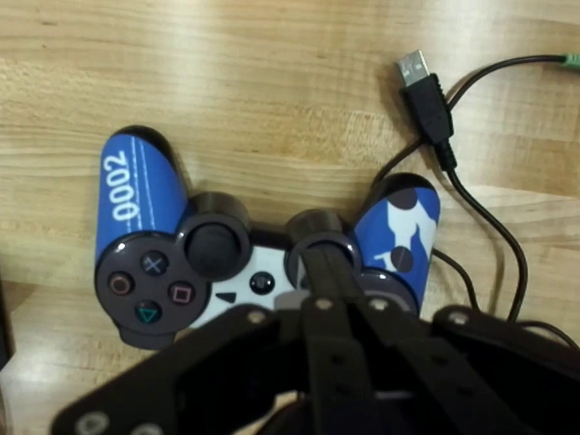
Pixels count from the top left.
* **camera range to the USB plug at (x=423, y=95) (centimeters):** 21
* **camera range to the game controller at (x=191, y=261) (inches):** 7
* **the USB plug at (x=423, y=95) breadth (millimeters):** 16
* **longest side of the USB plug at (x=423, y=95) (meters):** 0.06
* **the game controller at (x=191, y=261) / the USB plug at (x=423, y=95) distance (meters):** 0.13
